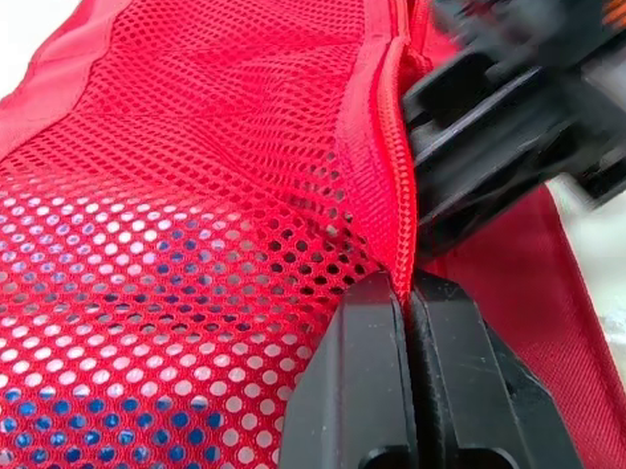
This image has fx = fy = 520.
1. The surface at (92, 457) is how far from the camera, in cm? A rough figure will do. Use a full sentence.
The depth of the surface at (92, 457) is 9 cm.
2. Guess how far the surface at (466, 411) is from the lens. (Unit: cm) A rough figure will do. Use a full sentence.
The surface at (466, 411) sits 6 cm from the camera.
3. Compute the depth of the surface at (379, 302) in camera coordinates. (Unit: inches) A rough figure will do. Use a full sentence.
The surface at (379, 302) appears at a camera distance of 3 in.
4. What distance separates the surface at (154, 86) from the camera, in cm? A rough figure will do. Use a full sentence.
Along the camera's viewing axis, the surface at (154, 86) is 17 cm out.
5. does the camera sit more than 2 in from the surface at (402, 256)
yes
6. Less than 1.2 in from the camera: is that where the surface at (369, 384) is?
no
